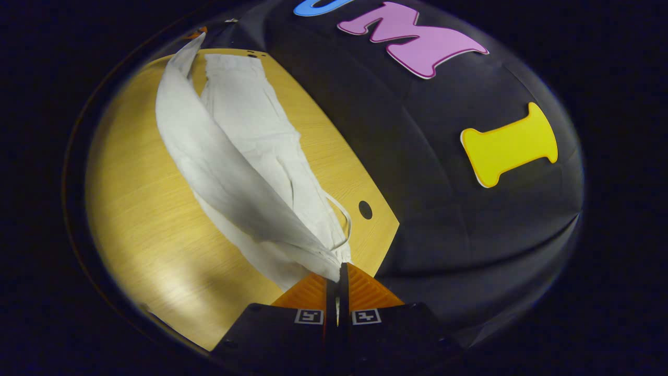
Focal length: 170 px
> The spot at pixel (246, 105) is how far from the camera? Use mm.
Roughly 297 millimeters from the viewpoint.
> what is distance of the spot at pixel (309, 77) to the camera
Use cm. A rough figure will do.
It's 47 centimeters away.
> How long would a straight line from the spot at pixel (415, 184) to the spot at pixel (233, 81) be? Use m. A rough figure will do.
I'd say 0.62 meters.
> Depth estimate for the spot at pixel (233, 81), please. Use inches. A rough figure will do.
Estimated at 11 inches.
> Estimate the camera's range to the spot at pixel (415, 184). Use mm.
Close to 450 millimeters.
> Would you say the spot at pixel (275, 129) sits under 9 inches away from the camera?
Nope.
